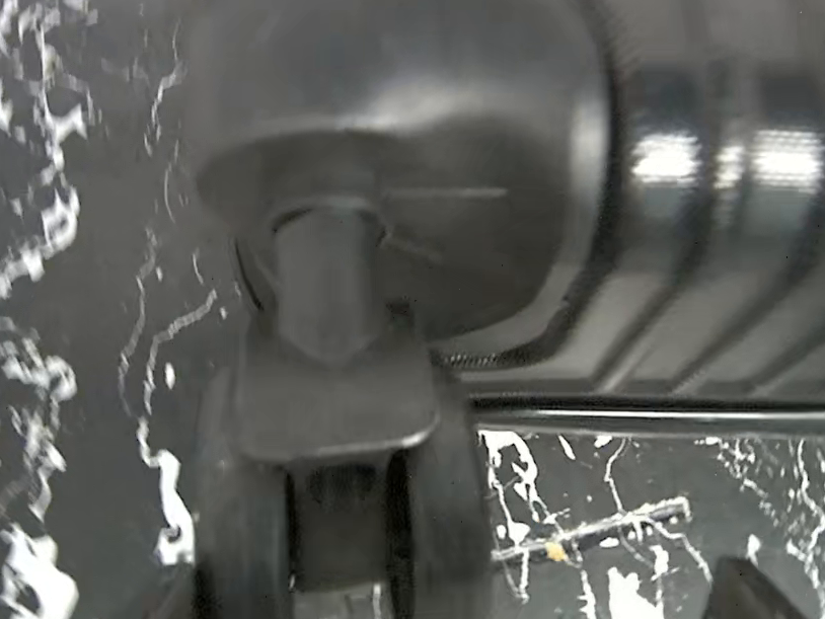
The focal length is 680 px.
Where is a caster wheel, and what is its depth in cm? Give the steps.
Pixel: (242, 488)
Edges: (197, 547), (289, 543)
Apparent size = sqrt((289 - 197)^2 + (547 - 543)^2) = 92 px
Real size ≈ 1.2 cm
Distance = focal length * real size / apparent size = 680 * 1.2 / 92 = 8.9 cm
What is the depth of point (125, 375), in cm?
29.9
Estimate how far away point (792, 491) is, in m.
0.303
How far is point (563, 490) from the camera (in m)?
0.295
